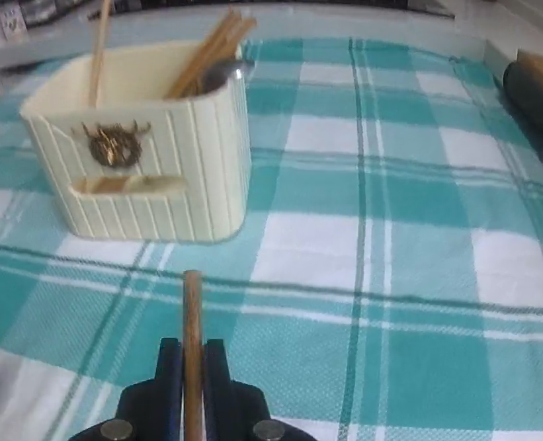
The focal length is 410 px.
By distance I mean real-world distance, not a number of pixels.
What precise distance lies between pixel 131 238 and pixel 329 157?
0.209 metres

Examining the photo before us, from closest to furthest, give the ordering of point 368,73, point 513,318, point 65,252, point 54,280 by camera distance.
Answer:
point 513,318
point 54,280
point 65,252
point 368,73

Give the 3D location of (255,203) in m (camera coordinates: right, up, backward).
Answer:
(-0.014, 0.015, -0.356)

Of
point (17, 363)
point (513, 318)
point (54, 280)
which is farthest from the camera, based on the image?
point (54, 280)

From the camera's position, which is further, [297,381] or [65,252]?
[65,252]

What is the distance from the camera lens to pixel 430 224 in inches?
13.09

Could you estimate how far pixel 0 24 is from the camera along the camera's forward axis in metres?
0.726

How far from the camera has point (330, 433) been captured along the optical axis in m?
0.209

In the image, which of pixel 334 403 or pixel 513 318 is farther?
pixel 513 318

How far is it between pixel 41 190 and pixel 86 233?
11.2 cm

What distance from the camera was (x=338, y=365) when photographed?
242 mm

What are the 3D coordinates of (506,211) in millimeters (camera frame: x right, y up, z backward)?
(228, 11, -344)

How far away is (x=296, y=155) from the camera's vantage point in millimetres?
410

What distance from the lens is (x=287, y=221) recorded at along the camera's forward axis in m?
0.339

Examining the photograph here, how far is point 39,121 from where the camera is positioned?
0.801 ft

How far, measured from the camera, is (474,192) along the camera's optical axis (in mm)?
363

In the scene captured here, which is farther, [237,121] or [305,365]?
[237,121]

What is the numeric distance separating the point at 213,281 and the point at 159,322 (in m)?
0.051

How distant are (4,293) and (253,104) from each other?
0.357 metres

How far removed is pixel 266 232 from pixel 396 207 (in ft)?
0.393

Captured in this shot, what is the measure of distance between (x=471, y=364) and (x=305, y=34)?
22.97 inches

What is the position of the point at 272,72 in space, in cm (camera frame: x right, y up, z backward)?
(0.8, 21.4, -56.5)

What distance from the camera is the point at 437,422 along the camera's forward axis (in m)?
0.209
